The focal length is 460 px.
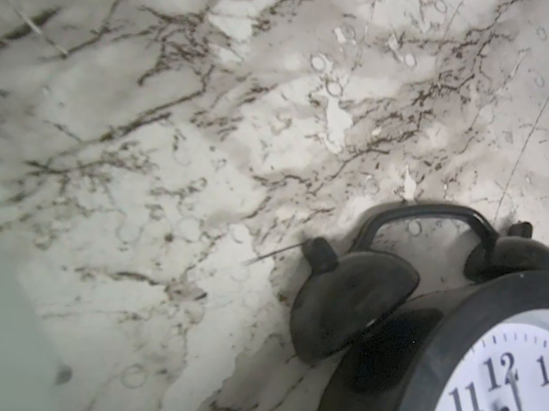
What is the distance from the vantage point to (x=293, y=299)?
120 millimetres

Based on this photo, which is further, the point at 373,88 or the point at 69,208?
the point at 373,88

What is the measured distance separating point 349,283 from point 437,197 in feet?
0.168

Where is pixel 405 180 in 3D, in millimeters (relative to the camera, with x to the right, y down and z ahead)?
(41, -7, 139)

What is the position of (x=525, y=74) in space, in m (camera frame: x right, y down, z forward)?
(0.097, -0.049, 0.168)

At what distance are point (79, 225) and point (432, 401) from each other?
3.22 inches

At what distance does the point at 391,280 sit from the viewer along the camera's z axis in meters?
0.107

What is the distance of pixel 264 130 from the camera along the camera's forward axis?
0.130 metres

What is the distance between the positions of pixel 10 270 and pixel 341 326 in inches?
2.61

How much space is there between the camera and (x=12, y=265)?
4.21 inches

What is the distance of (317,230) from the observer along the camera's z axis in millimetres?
127

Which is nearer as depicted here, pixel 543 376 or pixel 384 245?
pixel 543 376

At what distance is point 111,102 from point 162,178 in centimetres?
1.9

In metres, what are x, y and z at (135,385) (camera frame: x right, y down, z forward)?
(-0.028, 0.037, 0.106)

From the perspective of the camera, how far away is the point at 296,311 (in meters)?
0.117

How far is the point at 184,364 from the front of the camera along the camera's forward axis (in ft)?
0.360

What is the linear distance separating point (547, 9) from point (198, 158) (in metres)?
0.158

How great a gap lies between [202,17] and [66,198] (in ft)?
0.178

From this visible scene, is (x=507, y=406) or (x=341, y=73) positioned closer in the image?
(x=507, y=406)

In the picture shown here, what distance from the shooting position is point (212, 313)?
0.375 ft

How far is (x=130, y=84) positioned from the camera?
0.123m
